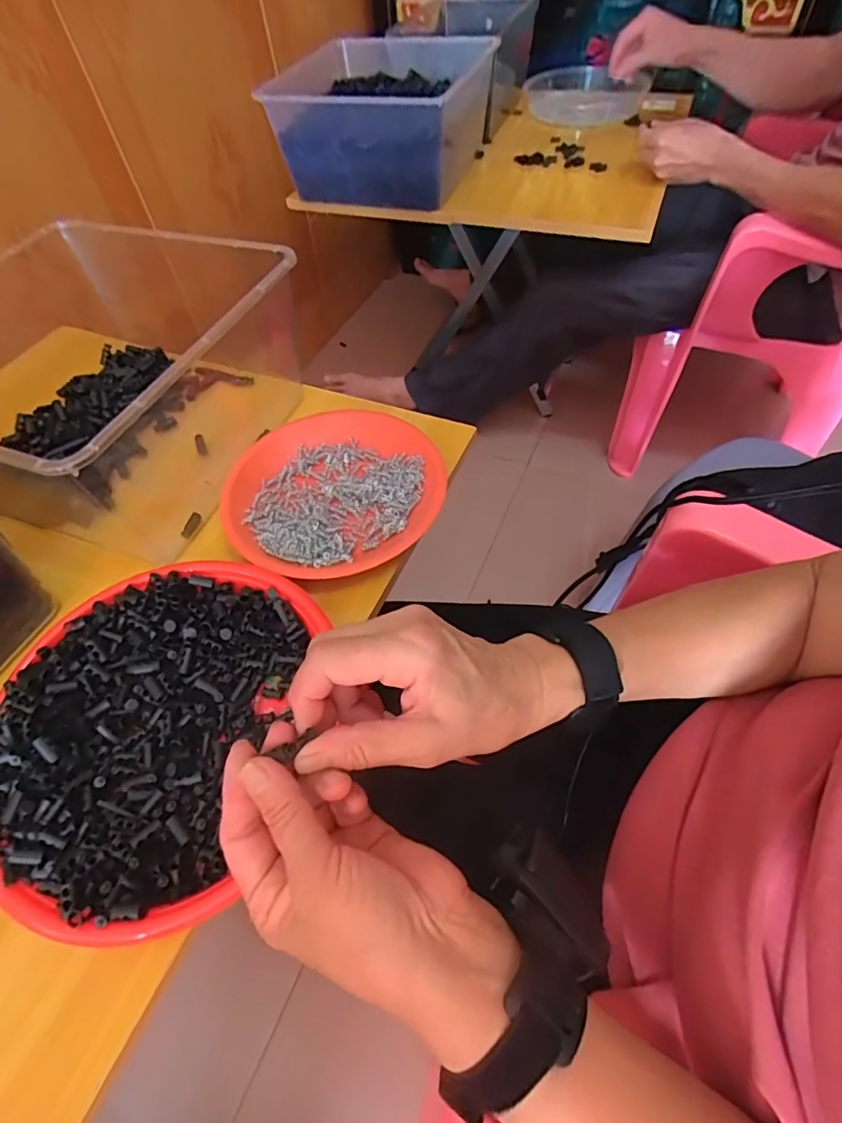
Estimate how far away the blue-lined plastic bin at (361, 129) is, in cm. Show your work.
Endpoints: (253, 95), (488, 95)
Physical span ≈ 38.5 cm
Span in the image = 488 - 253 = 235 px
Focal length ≈ 520 px
Depth = focal length · physical span / span in the image = 520 · 38.5 / 235 = 85.2 cm
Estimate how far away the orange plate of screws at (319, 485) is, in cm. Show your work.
Endpoints: (222, 495), (446, 495)
Physical span ≈ 20.2 cm
Span in the image = 446 - 222 = 224 px
Depth = focal length · physical span / span in the image = 520 · 20.2 / 224 = 46.9 cm
